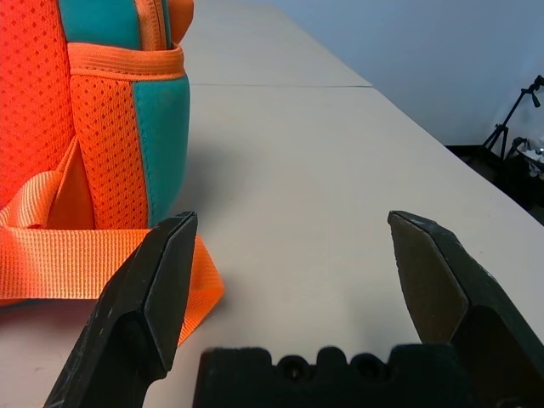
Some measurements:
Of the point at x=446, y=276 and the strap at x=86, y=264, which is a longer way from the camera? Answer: I'd go with the strap at x=86, y=264.
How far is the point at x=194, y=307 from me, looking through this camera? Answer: Estimated at 16.2 centimetres.
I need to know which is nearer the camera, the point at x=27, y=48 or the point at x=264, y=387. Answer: Looks like the point at x=264, y=387.
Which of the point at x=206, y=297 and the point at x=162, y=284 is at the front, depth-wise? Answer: Should be the point at x=162, y=284.
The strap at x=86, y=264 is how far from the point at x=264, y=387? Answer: Straight line: 9.2 centimetres.
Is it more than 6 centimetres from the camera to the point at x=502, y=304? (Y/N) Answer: Y
